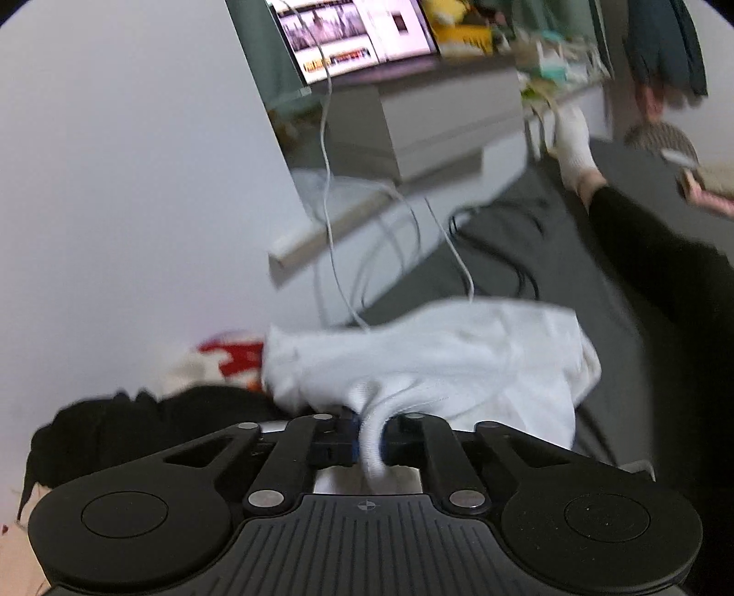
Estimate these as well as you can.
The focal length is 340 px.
Estimate the camera's range to the spot at pixel (x=490, y=295). about 0.433 m
Give me the range from the camera to the spot at pixel (x=520, y=262). about 0.461 m
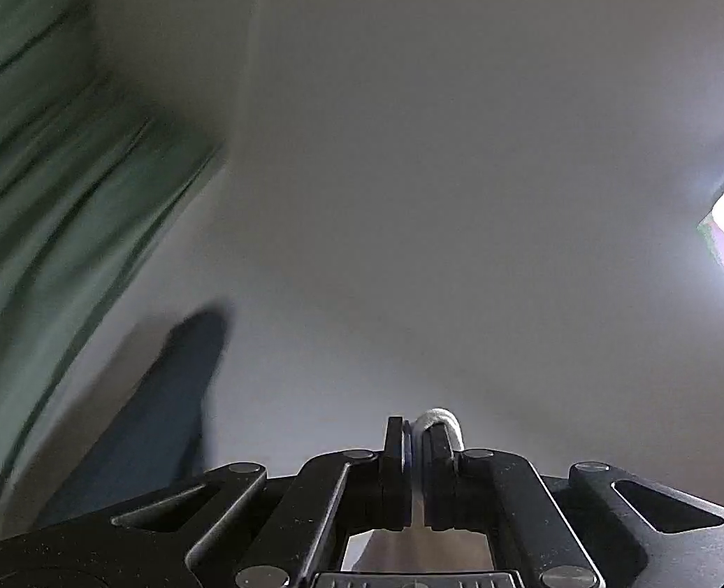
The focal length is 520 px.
Estimate the camera's range to the spot at pixel (x=23, y=451). about 1.156 m
Give me the range from the camera to the spot at pixel (x=474, y=335). about 1.780 m
